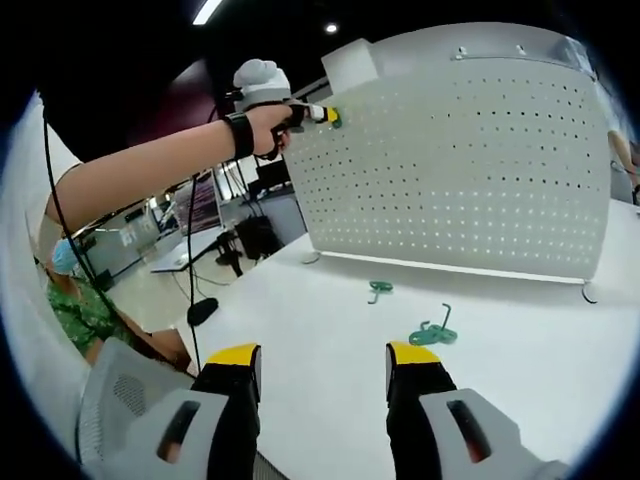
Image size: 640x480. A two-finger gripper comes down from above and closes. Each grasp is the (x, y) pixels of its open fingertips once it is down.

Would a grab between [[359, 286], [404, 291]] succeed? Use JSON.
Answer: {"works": true}

